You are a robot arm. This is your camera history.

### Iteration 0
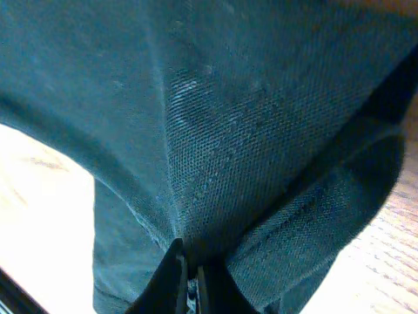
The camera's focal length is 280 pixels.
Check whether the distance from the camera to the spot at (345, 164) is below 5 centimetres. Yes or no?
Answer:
no
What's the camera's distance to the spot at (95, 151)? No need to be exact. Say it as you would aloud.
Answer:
seventeen centimetres

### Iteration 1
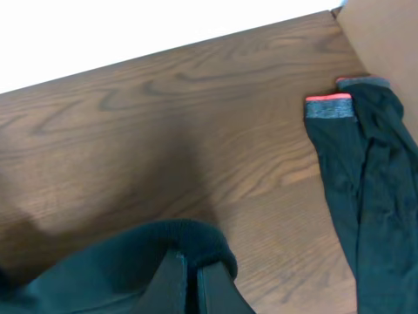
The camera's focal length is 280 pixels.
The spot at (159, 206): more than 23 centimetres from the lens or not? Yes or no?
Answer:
yes
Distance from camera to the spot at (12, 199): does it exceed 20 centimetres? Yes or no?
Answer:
yes
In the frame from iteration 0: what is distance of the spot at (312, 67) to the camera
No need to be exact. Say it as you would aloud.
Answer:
ten centimetres
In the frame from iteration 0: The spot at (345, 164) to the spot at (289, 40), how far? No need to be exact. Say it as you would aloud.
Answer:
five centimetres
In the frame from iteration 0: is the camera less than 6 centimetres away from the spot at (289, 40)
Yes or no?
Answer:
no
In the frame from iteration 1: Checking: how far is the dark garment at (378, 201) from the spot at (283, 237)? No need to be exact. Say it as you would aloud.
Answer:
eighteen centimetres
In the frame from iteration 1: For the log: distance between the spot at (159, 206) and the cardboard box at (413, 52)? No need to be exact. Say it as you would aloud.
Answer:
fifty-two centimetres
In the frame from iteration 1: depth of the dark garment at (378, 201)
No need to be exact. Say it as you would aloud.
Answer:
fifty-one centimetres
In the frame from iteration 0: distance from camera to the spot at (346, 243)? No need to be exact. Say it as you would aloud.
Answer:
eleven centimetres
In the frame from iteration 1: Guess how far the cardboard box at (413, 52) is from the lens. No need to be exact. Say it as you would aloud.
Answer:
fifty-one centimetres
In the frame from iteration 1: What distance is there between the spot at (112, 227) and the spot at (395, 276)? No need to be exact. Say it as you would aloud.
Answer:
forty-eight centimetres
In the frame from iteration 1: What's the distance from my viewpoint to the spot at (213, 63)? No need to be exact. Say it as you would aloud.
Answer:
sixty centimetres
